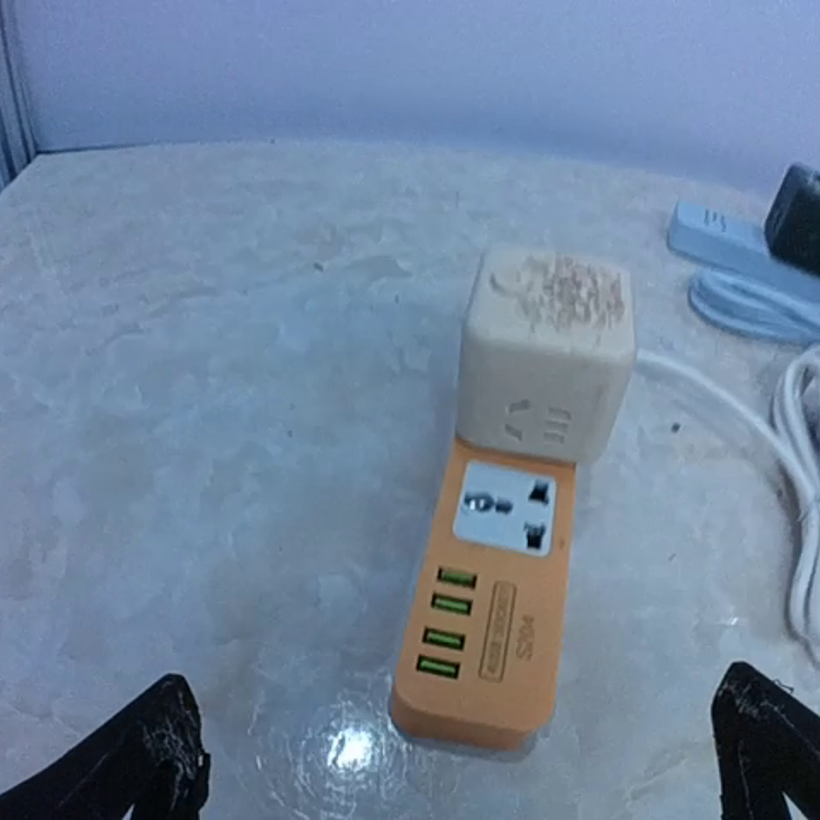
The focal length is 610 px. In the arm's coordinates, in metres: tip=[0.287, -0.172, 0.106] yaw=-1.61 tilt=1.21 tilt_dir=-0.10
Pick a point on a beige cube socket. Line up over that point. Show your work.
Beige cube socket: pixel (550, 323)
Where the gripper would land: (410, 784)
Error right in the picture ≈ 0.034 m
Error up in the picture ≈ 0.120 m
Picture right, in the arm's axes = (cos(yaw), sin(yaw)) = (cos(-1.61), sin(-1.61)) = (-0.039, -0.999)
Picture up, in the arm's axes = (-sin(yaw), cos(yaw)) = (0.999, -0.039)
Move = error right · picture right + error up · picture up = 0.034 · (-0.039, -0.999) + 0.120 · (0.999, -0.039) = (0.119, -0.039) m
New position = tip + move = (0.287, -0.172) + (0.119, -0.039) = (0.406, -0.211) m
Length of the move = √(0.119² + (-0.039)²) = 0.125 m
Lined up to begin with (within 0.02 m)? 0.125 ≥ 0.02, so no
